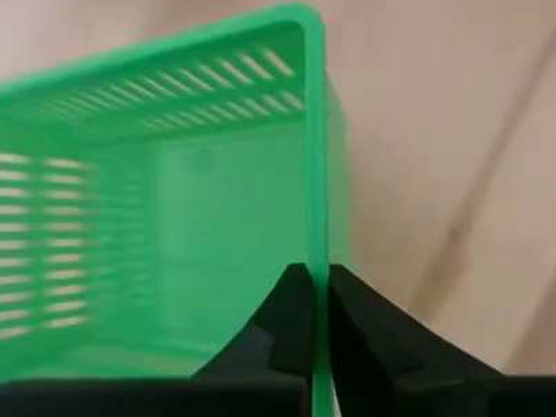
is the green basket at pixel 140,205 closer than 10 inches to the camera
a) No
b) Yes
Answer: b
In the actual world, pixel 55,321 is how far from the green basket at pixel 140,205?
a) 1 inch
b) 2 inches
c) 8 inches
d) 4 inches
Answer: b
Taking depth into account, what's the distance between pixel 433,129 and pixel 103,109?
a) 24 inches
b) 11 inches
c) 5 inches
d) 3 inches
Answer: c
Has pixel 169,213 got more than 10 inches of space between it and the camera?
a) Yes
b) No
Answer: b
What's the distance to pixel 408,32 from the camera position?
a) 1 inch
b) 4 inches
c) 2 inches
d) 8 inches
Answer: d
